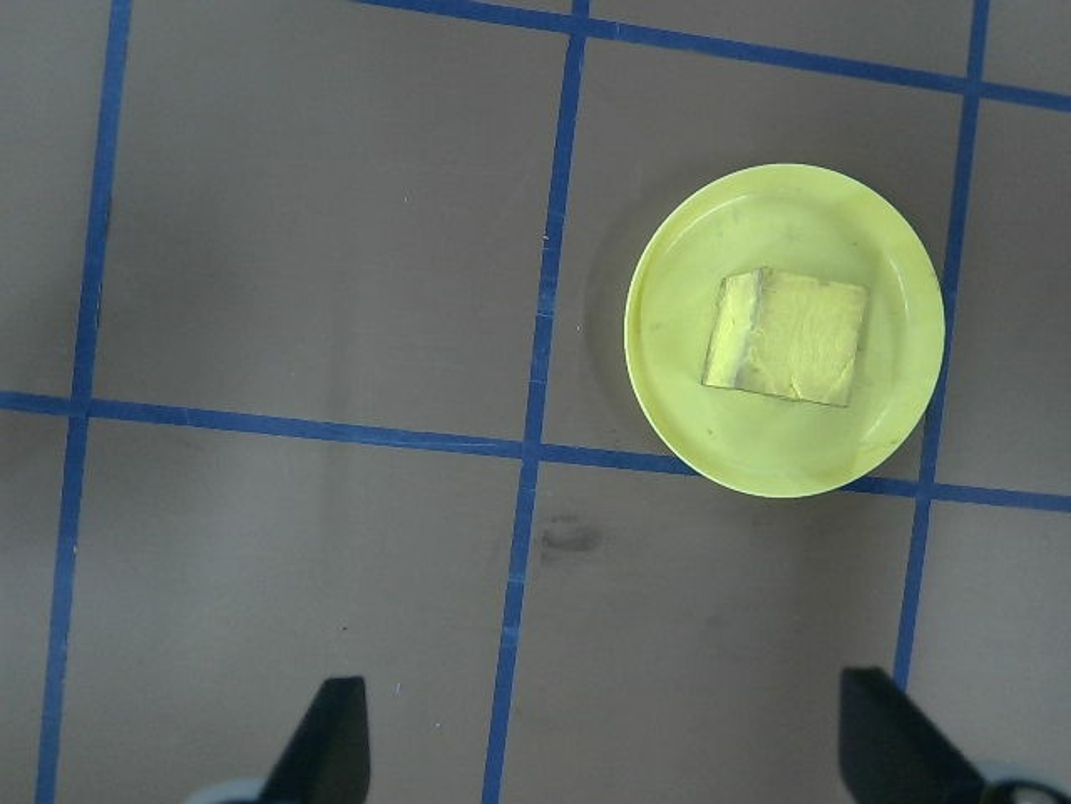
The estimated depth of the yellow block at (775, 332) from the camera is 0.384 m.
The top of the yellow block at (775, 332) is 0.062 m above the table.
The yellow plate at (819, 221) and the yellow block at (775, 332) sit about 0.100 m from each other.
